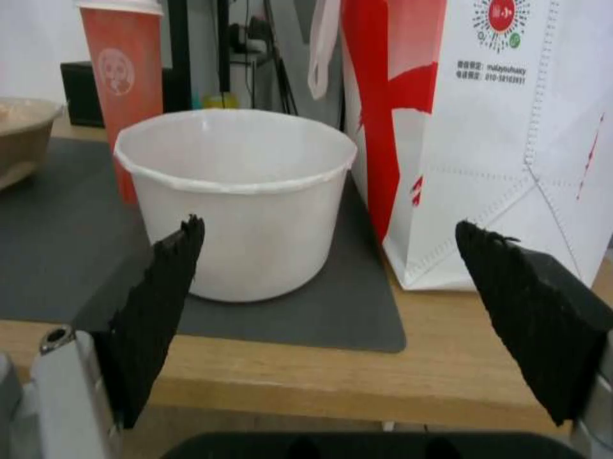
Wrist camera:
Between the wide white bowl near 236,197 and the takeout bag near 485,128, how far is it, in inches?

8.2 in.

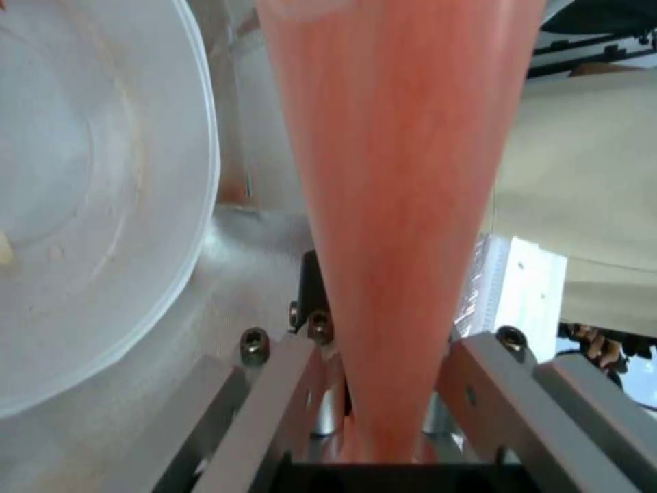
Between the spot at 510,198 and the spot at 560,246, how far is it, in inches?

3.4 in.

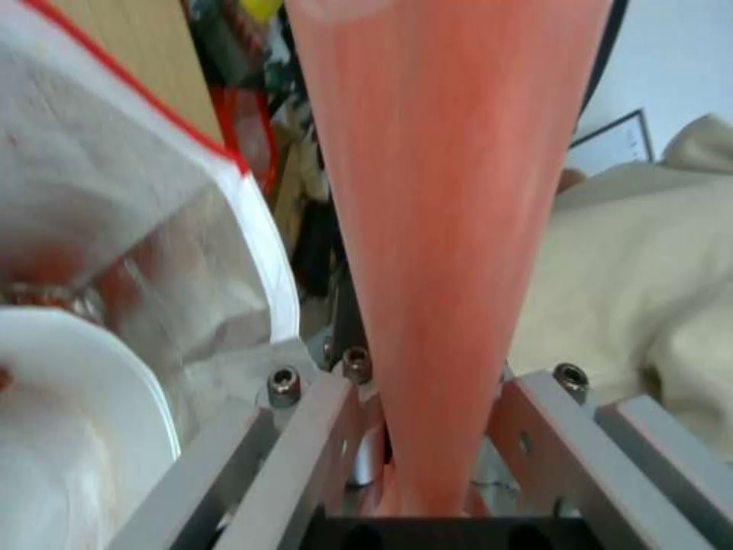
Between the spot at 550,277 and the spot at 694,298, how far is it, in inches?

6.9 in.

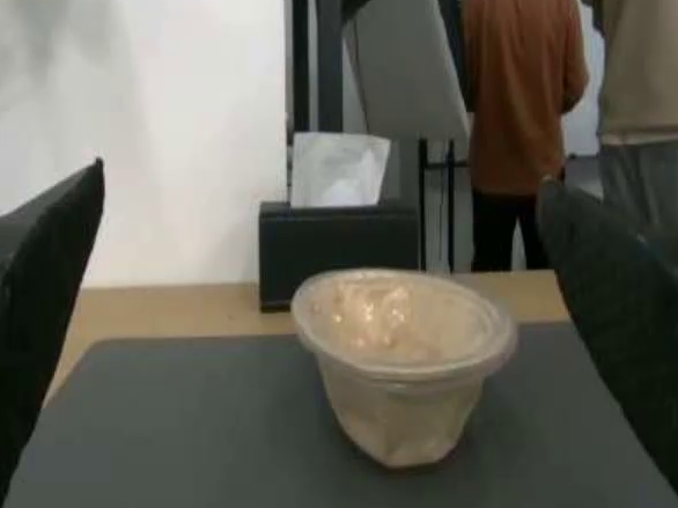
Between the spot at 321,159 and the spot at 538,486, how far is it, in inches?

16.8 in.

